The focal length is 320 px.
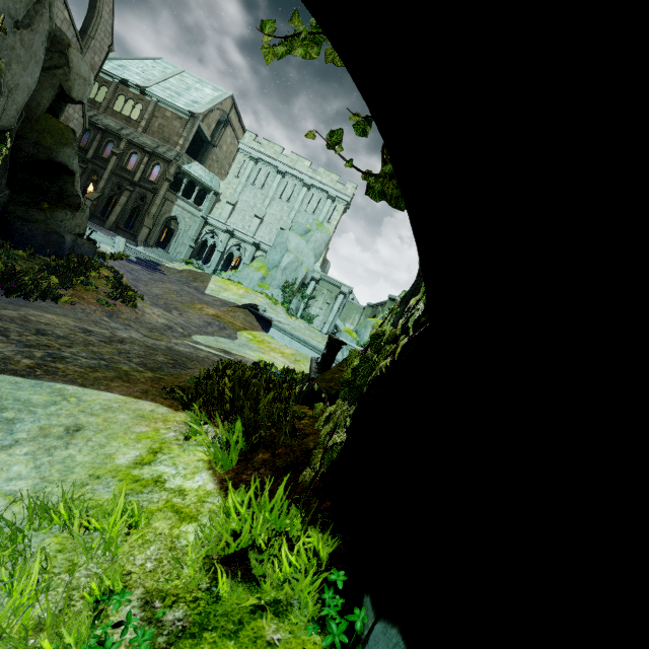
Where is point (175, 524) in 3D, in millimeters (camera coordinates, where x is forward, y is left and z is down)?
(2533, 1160, 1563)

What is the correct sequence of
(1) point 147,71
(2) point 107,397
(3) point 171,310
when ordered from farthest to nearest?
(1) point 147,71 → (3) point 171,310 → (2) point 107,397

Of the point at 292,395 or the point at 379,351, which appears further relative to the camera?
the point at 292,395

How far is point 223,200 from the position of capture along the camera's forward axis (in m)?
36.5

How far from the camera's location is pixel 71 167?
11.2 m

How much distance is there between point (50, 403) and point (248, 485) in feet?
8.48

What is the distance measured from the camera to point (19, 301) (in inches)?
289

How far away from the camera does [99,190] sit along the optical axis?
32062 millimetres

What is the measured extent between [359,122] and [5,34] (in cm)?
912

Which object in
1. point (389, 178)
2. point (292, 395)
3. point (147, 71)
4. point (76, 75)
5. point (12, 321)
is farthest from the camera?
point (147, 71)

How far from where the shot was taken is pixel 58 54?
32.0 feet

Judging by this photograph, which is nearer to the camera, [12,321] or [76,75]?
[12,321]

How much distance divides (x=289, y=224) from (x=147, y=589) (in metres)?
37.0

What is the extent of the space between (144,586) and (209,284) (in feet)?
91.4

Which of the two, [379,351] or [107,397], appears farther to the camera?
[107,397]

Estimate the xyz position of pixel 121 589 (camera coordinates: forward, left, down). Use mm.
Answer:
(1922, 1204, 1571)

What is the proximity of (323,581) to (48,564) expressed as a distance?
1.79 meters

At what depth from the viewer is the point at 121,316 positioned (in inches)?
400

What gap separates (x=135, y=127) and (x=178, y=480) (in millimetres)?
41888

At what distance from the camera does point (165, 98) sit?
33500 mm

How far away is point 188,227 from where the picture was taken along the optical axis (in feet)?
116

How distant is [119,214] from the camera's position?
105 ft

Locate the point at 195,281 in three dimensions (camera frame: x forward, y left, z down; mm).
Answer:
(27703, 11038, -3679)
